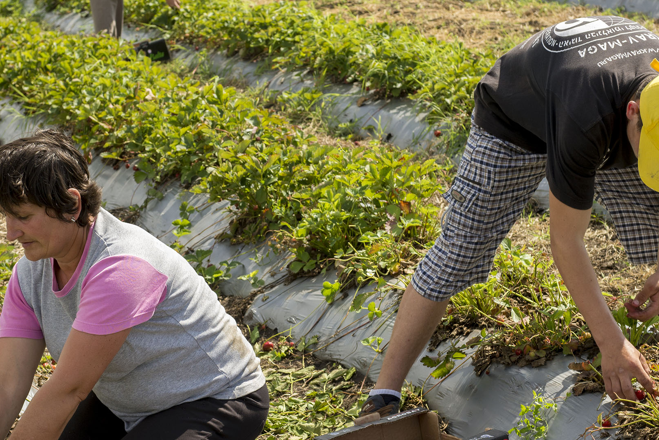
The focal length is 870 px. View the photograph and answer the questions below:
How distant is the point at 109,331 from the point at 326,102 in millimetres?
4231

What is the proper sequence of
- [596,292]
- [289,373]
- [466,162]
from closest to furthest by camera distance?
[596,292], [466,162], [289,373]

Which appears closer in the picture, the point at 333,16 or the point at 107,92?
the point at 107,92

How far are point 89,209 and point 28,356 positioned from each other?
52 centimetres

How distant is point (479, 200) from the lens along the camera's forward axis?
2.98m

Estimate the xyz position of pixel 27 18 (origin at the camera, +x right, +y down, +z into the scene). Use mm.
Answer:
(-3538, -2351, 10192)

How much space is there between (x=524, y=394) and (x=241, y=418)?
3.46ft

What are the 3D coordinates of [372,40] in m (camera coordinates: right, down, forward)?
(0.31, -1.34, 6.61)

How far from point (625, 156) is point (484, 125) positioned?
48 cm

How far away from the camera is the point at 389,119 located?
19.9 feet

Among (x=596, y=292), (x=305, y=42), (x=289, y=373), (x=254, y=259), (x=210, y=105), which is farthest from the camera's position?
(x=305, y=42)

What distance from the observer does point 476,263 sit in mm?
3061

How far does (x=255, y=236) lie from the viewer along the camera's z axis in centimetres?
448

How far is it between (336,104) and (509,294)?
3145mm

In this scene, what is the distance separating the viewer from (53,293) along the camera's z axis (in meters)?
2.61

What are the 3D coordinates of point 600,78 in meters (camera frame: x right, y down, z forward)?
(0.72, -0.38, 2.39)

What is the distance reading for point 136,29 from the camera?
29.9 feet

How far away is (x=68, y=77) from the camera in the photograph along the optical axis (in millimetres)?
6422

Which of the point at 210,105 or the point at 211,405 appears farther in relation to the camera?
the point at 210,105

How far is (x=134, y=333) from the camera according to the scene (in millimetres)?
2638

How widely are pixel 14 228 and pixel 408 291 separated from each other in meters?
1.40

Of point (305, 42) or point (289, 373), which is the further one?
point (305, 42)

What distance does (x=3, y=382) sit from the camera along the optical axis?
2549 mm
